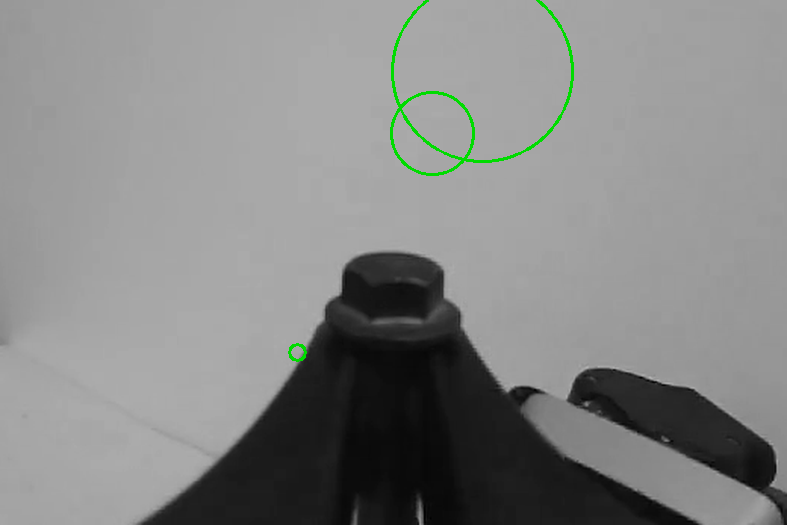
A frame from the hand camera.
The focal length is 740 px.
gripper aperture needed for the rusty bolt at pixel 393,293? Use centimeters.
1.5 cm
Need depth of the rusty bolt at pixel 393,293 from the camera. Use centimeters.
10.4 cm
